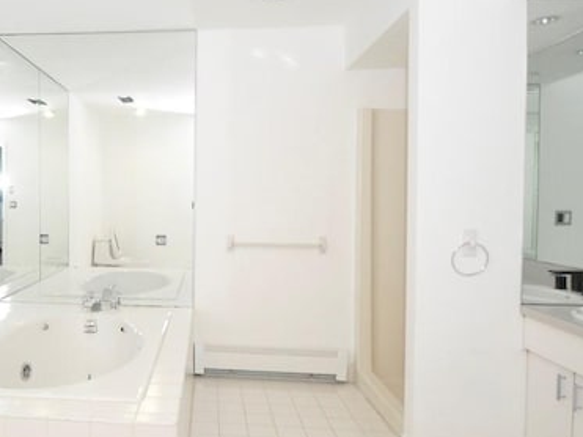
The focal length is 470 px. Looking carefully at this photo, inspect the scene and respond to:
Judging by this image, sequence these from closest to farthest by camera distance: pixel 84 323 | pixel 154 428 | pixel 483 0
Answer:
pixel 154 428 → pixel 483 0 → pixel 84 323

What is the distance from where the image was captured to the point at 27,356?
2.39 m

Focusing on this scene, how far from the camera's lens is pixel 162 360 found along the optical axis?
6.70 ft

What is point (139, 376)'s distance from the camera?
5.82 feet

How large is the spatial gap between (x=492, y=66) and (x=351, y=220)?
1.45 meters

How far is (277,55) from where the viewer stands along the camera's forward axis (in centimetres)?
339

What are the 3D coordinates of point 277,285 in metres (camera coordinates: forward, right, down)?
(3.33, -0.12, 0.48)

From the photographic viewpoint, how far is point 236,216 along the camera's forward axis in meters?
3.31

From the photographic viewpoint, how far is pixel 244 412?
8.82 ft

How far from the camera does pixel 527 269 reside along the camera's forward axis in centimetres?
225

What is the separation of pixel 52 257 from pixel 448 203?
8.09ft

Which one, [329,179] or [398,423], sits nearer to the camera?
[398,423]

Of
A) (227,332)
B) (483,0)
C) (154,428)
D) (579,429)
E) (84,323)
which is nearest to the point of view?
(154,428)

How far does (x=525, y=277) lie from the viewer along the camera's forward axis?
2238 millimetres

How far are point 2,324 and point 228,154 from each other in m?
1.82

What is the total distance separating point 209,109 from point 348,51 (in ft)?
3.28

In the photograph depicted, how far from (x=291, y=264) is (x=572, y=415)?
1.83 m

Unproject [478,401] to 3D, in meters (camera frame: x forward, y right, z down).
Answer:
(2.15, 0.80, 0.81)

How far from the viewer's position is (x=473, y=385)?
215cm

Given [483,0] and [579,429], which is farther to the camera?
[483,0]

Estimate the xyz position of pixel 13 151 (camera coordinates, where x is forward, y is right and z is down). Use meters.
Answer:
(2.81, -1.80, -0.44)

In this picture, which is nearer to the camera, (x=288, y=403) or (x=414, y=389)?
(x=414, y=389)

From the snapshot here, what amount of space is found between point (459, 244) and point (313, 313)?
1423 millimetres
